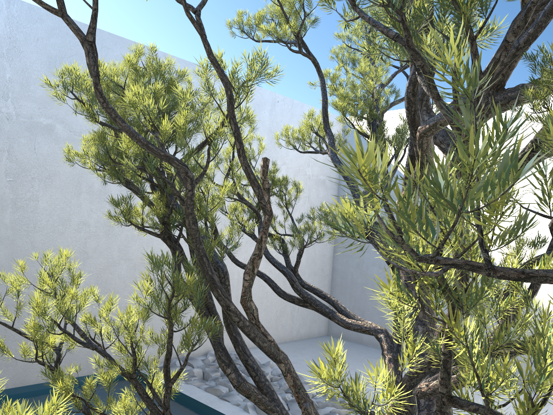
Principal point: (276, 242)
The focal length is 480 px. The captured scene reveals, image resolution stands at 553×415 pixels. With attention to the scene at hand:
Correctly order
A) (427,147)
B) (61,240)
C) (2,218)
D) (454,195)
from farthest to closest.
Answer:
(61,240) > (2,218) > (427,147) > (454,195)

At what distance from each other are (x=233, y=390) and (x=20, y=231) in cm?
196

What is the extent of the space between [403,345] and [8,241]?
3504mm

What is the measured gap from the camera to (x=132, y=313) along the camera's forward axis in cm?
111

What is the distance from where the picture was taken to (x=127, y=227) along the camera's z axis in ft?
13.2

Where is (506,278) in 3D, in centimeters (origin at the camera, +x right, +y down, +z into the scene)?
(15, 2, 30)

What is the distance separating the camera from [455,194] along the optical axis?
318mm

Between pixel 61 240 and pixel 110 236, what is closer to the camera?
pixel 61 240

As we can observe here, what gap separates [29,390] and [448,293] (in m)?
3.86

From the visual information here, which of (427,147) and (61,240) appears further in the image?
(61,240)

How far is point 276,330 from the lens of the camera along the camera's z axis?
540 centimetres

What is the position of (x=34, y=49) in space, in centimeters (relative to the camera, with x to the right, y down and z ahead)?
(-173, -138, 342)

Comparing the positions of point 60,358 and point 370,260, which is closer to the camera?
point 60,358

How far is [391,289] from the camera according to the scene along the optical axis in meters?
0.55

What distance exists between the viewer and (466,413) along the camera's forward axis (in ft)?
11.8

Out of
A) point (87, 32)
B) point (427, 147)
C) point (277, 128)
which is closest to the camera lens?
point (87, 32)

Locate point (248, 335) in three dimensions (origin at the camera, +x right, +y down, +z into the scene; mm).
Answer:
(-63, 210, 1074)

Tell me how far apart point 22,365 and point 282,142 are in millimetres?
3292

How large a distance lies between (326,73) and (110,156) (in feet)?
4.09

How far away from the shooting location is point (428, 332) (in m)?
1.77

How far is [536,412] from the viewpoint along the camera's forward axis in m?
0.41

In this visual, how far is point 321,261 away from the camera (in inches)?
232

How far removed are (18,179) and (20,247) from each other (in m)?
0.49
